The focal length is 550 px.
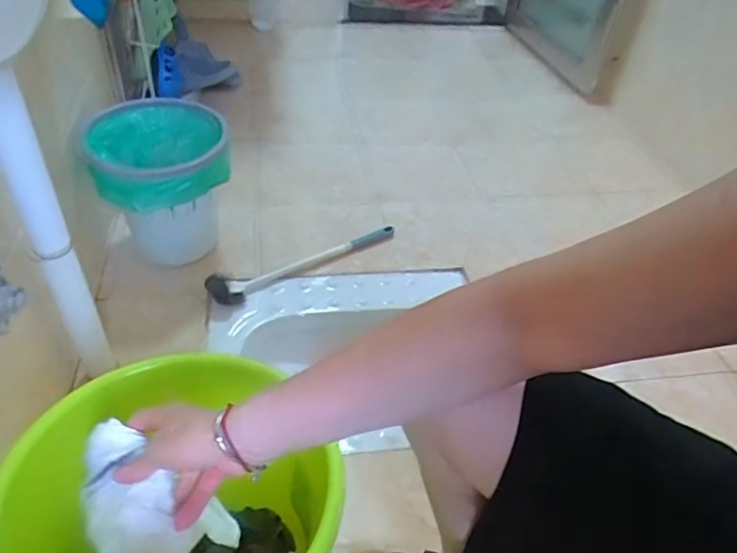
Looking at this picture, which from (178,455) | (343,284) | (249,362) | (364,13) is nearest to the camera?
(178,455)

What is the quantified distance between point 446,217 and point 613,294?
117.4 cm

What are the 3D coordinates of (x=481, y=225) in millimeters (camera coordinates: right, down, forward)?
(313, -141, 1530)

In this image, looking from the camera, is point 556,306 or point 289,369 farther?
point 289,369

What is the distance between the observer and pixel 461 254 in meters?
1.305

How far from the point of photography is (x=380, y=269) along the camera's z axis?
1254mm

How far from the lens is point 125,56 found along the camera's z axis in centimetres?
126.2

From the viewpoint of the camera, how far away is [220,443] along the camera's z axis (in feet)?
1.327

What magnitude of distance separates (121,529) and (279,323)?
63.1 cm

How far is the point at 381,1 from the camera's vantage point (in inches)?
91.33

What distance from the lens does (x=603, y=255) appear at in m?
0.327

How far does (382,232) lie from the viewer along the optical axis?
1.271m

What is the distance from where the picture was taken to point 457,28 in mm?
2232

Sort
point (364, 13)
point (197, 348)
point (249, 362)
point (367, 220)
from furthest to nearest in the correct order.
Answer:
1. point (364, 13)
2. point (367, 220)
3. point (197, 348)
4. point (249, 362)

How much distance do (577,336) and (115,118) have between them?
3.602 ft

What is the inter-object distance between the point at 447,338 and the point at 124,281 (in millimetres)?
876

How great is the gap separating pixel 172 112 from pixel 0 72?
0.536 metres

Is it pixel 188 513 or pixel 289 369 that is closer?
pixel 188 513

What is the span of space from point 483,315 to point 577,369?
67mm

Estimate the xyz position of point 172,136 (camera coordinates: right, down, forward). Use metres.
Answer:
(-0.405, -0.289, 1.146)

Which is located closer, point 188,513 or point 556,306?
point 556,306

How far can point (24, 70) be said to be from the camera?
2.779 ft

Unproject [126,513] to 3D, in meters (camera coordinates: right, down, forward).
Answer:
(-0.199, 0.195, 0.456)
